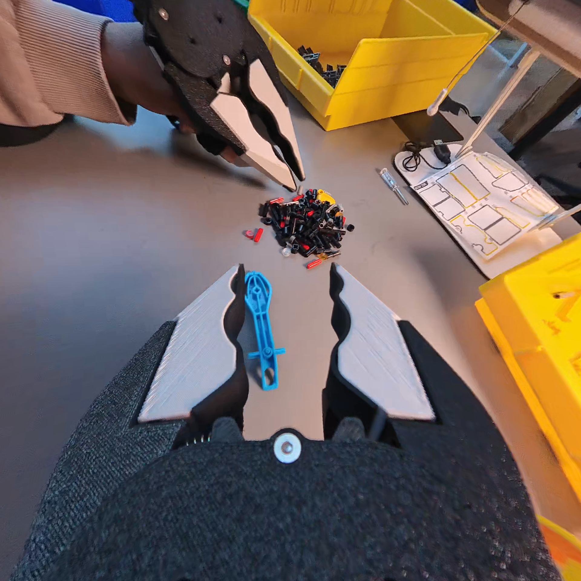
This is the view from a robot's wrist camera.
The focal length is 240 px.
<question>Depth estimate for the point at (167, 10), please. Use mm.</question>
<answer>162 mm.</answer>
<question>What's the distance to the point at (382, 299) from the camera position (mm)?</question>
<answer>239 mm.</answer>
<question>Can you tell how far the point at (176, 290) is from the camera (mm)?</question>
<answer>203 mm.</answer>
<question>Checking: how far is the point at (7, 294) from my camera right now (mm)?</question>
<answer>178 mm.</answer>
